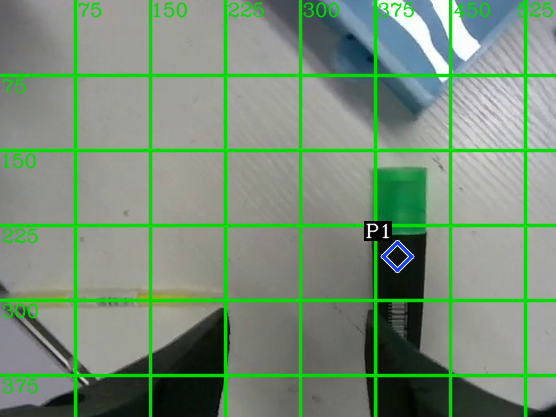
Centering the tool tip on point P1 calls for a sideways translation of 4.7 cm right.
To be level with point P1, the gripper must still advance 6.5 cm.
